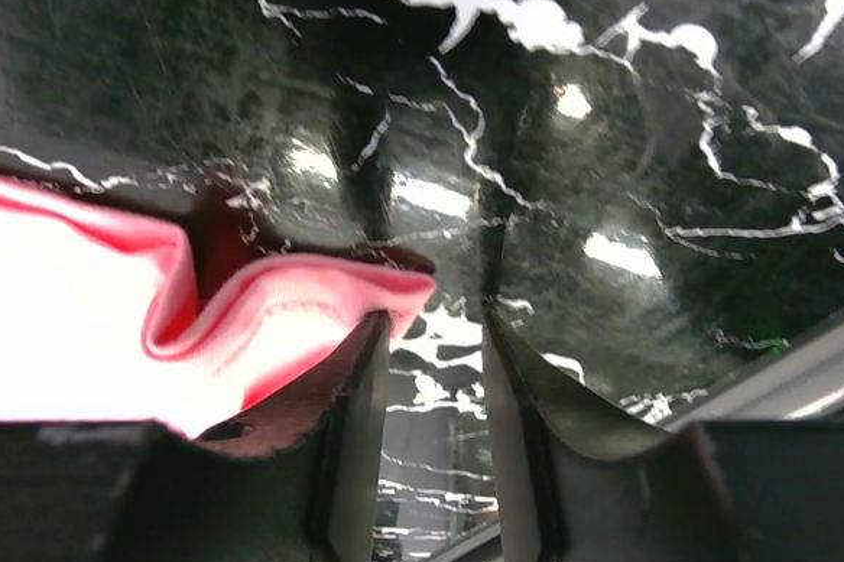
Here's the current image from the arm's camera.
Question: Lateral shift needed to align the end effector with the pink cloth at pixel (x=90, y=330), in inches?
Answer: left: 3.5

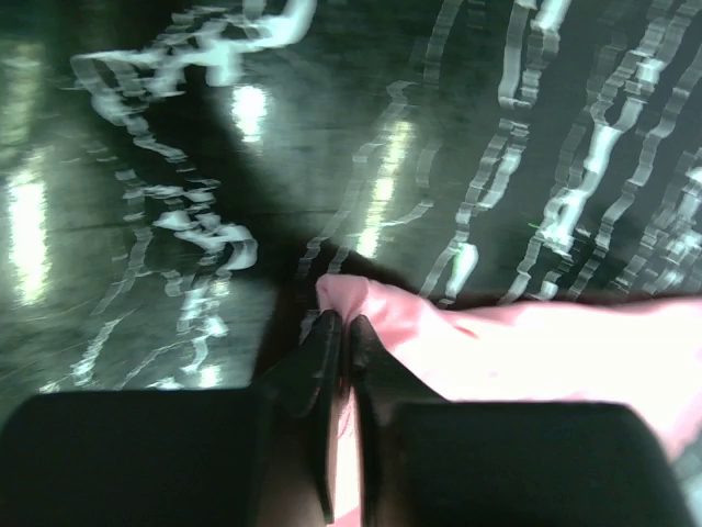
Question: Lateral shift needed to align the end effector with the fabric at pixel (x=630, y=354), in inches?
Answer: right: 7.8

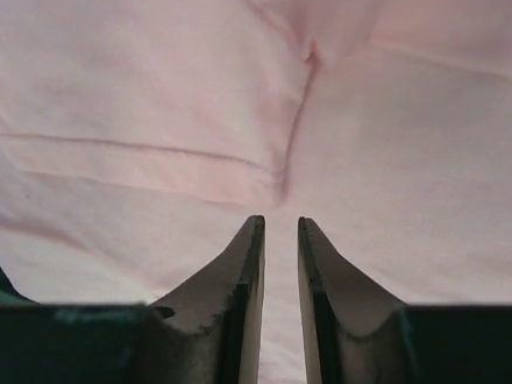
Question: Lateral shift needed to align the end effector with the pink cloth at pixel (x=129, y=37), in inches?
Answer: left: 2.7

